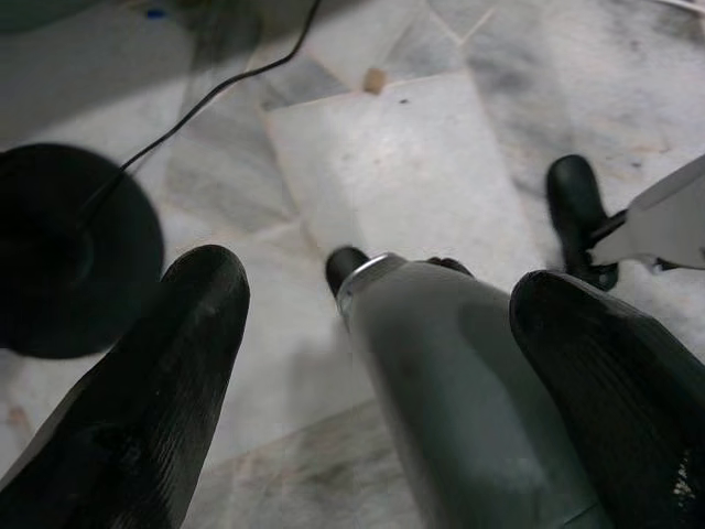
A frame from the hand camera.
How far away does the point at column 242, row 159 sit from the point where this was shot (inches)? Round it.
Approximately 24 inches.
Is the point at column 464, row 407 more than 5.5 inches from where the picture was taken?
no
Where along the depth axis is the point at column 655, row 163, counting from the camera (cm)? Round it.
Roughly 62 centimetres from the viewpoint.
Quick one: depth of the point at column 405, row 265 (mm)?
I'd estimate 289 millimetres.
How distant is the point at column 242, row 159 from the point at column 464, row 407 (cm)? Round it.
It's about 57 centimetres.
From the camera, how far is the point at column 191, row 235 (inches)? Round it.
It's 24 inches away.
